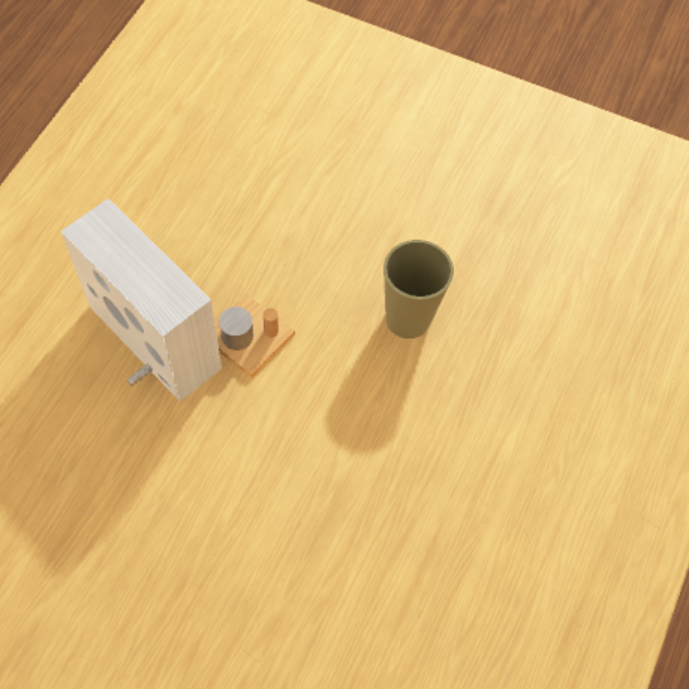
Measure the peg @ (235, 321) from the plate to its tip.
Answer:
Approx. 3.1 cm.
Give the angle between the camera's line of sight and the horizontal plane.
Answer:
Approx. 61°.
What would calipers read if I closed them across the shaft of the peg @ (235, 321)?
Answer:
Approx. 3.3 cm.
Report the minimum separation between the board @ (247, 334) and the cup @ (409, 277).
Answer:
Approx. 9.4 cm.
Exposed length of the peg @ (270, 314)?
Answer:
Approx. 3.4 cm.
